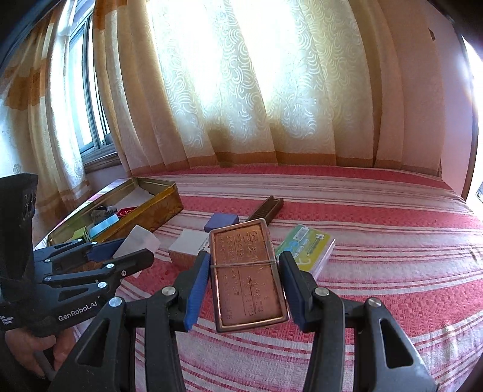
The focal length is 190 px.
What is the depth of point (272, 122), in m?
0.427
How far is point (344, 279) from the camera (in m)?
0.165
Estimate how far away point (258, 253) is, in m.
0.115
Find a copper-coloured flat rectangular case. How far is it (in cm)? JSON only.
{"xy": [249, 274], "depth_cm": 10.7}
